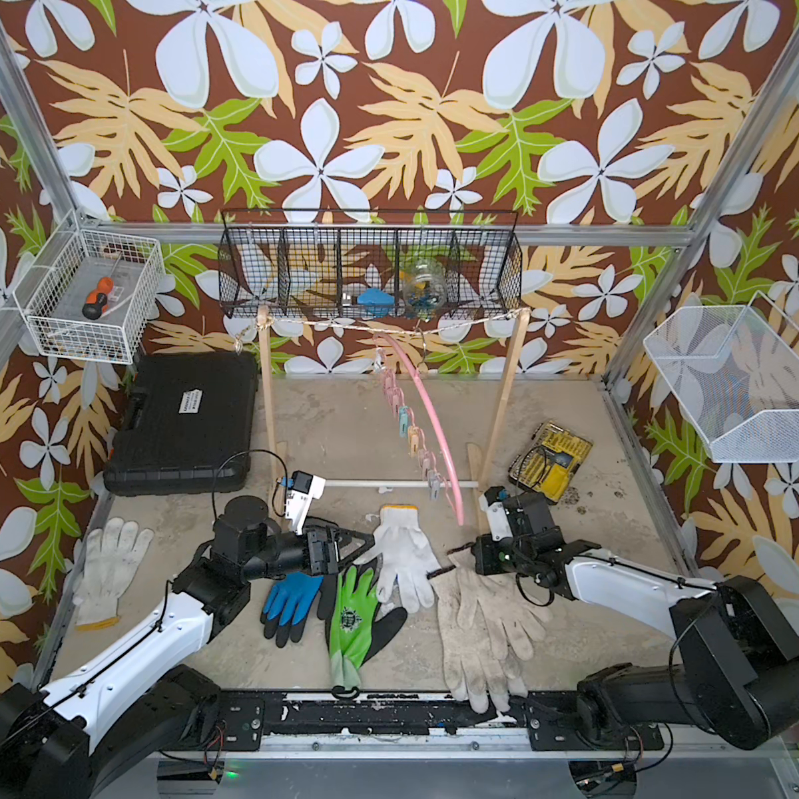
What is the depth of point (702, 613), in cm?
45.5
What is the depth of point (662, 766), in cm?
67.5
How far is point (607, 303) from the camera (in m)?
1.111
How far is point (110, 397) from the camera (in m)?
1.111
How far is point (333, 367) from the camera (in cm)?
126.2
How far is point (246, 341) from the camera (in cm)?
119.5
